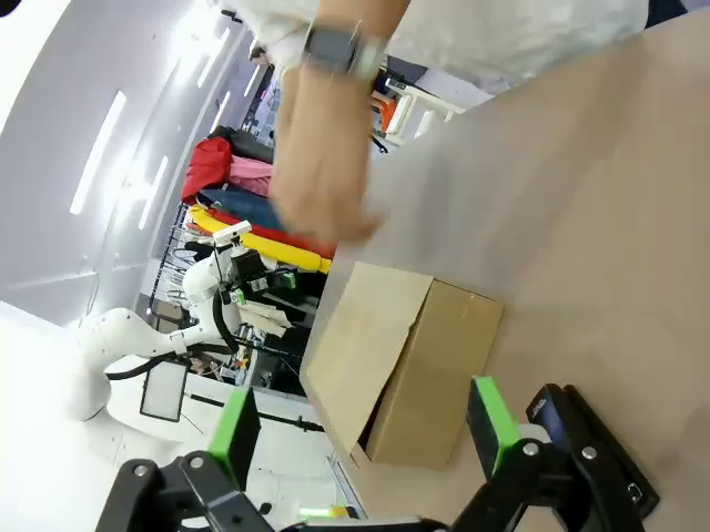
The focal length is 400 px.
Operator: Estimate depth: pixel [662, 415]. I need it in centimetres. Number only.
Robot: 18.4
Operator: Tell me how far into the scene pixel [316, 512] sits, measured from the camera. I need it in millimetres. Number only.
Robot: 806
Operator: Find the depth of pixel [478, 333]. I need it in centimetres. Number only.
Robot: 36.4
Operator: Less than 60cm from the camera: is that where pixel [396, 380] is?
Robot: yes
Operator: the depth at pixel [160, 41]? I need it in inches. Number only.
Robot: 119.6
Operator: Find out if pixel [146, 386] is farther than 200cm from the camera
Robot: no
